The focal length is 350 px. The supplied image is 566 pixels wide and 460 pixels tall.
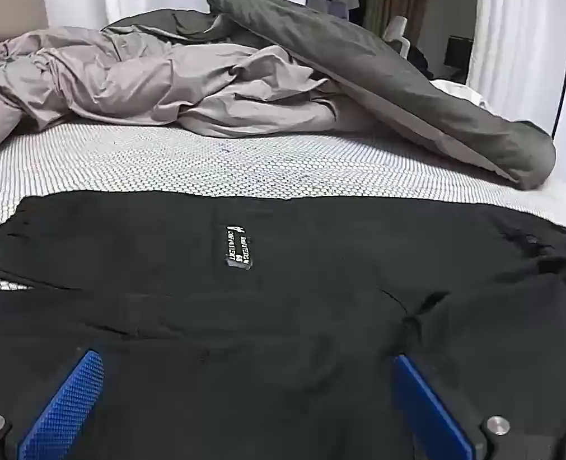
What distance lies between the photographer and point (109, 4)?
1.344m

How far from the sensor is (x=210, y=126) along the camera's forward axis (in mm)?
655

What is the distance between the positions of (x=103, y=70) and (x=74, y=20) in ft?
4.016

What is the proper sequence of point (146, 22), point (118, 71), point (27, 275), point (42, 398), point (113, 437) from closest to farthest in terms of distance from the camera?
1. point (42, 398)
2. point (113, 437)
3. point (27, 275)
4. point (118, 71)
5. point (146, 22)

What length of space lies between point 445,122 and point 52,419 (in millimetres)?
779

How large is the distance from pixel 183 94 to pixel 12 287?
533 mm

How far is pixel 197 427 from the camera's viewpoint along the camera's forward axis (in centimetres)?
14.2

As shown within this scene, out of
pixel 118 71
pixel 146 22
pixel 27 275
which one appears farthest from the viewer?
pixel 146 22

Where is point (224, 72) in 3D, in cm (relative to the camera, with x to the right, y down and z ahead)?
(-11.5, -33.6, 66.8)

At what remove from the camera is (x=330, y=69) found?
69.6cm

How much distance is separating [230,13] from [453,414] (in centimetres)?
98.7

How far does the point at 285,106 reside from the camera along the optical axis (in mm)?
703

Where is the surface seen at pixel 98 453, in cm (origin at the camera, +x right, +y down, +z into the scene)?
(-8.4, 10.4, 11.8)

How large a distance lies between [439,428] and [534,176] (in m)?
0.875

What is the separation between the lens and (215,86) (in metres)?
0.662

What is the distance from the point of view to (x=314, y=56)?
0.699 m

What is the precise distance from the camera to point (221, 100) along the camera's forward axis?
656 millimetres

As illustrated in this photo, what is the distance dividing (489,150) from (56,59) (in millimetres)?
1028

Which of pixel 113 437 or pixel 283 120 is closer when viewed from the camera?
pixel 113 437

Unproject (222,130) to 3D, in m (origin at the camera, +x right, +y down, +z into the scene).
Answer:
(-0.116, -0.199, 0.656)

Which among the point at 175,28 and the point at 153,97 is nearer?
the point at 153,97

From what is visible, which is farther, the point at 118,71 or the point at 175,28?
the point at 175,28

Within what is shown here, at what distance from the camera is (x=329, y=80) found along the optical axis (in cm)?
71.3
